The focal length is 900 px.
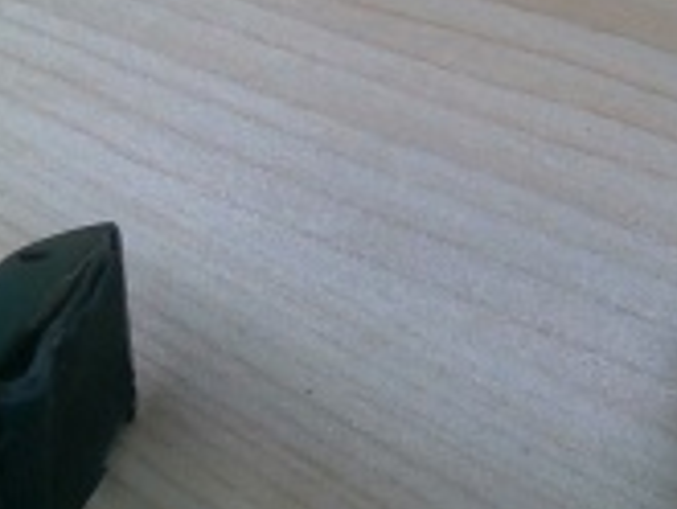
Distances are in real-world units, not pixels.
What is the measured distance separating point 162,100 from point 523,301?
0.057 meters

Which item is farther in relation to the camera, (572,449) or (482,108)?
(482,108)

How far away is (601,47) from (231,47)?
54 mm

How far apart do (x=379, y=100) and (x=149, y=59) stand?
0.112ft

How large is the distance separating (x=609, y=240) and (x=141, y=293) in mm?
60

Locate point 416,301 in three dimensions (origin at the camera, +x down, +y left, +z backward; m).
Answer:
(0.006, -0.010, -0.112)

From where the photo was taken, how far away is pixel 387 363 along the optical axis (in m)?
0.109

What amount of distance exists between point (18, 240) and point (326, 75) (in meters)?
0.047

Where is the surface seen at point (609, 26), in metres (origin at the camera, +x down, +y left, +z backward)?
(-0.034, -0.040, -0.130)

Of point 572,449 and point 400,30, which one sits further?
point 400,30

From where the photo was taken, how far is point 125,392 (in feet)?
0.337

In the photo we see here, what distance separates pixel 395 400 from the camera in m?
0.106

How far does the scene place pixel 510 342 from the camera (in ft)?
0.358

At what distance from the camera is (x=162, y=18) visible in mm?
134

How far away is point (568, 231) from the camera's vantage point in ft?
0.378

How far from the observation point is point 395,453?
104 millimetres

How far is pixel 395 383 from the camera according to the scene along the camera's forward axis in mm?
107

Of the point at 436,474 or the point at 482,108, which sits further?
the point at 482,108

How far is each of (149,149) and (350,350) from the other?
4.0cm

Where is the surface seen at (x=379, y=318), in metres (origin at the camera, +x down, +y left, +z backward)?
(0.008, -0.005, -0.111)

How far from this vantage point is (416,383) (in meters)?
0.107
